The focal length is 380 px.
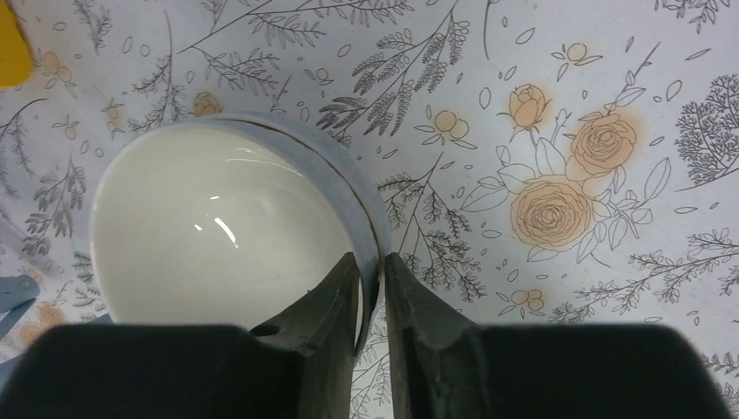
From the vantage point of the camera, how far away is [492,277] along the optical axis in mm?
212

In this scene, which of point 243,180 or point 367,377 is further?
point 367,377

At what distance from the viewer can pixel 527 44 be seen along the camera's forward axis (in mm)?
169

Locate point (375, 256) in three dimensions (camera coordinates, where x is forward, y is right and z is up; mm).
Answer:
(144, 1, -16)

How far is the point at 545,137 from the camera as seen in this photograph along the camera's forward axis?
0.592 feet

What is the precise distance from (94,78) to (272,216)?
0.155 meters

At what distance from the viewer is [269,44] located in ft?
0.639

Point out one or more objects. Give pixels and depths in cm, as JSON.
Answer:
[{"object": "table", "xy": [558, 106], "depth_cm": 17.4}]

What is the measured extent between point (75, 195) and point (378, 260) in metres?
0.242

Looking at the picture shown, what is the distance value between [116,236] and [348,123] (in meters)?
0.118

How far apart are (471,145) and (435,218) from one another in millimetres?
44

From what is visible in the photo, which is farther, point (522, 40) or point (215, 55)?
point (215, 55)

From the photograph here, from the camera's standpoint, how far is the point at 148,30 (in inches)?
8.16

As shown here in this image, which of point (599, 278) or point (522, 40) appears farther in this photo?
point (599, 278)

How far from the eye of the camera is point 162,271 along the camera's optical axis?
0.166 m

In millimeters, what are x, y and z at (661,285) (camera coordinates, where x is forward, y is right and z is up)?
(192, 149, -37)

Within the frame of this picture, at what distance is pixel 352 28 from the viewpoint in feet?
0.601

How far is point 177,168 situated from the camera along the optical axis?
0.152 metres
